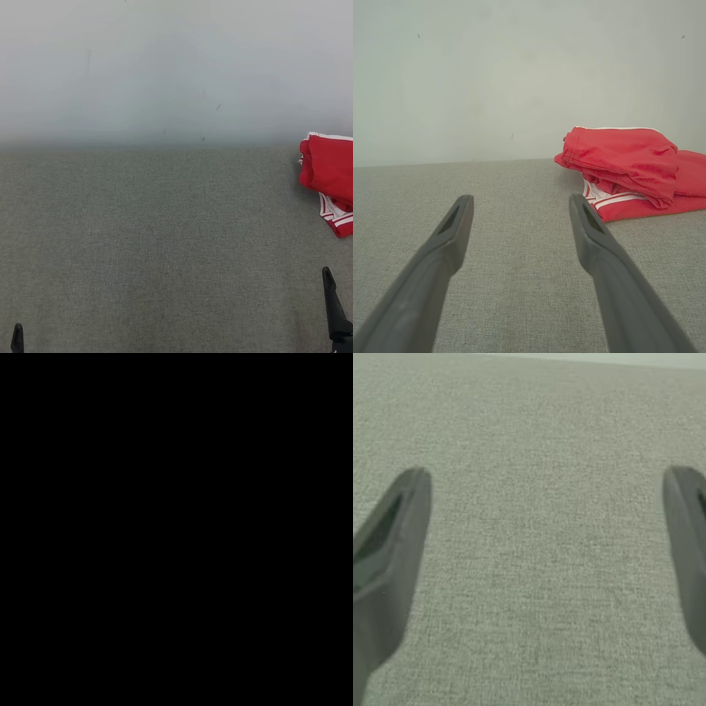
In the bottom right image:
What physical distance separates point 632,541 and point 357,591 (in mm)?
215

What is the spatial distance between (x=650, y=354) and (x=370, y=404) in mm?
354

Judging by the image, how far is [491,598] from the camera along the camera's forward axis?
257 mm

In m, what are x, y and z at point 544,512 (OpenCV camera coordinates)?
(0.007, -0.009, 0.296)

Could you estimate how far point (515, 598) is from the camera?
0.258 m

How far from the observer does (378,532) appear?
0.091m

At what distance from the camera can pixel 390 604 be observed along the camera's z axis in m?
0.084

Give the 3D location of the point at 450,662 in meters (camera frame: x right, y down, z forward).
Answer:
(-0.030, 0.050, 0.236)

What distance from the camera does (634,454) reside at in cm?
34.1

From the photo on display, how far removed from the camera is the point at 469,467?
324 mm

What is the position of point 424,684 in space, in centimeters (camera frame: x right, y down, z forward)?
(-3.9, 5.7, 22.9)

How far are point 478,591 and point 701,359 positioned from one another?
47.1 cm

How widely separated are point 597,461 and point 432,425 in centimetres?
10.5

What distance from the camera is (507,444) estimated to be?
343 mm

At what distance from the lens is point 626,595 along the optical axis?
260 millimetres

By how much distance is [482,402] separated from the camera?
1.271 ft
